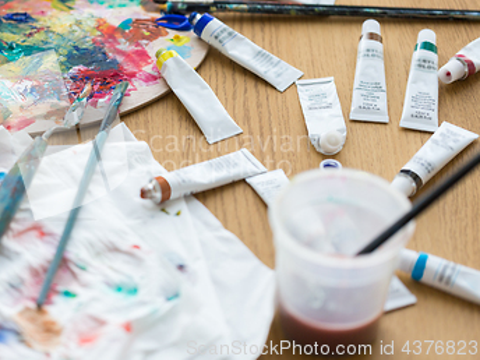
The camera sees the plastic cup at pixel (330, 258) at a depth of 44.4 centimetres.
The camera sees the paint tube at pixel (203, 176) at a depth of 57.1 centimetres.
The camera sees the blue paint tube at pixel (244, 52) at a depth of 66.0 centimetres.
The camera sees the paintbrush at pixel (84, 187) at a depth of 56.6 centimetres.
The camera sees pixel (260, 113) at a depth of 62.2 centimetres.
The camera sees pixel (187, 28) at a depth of 68.7 centimetres.
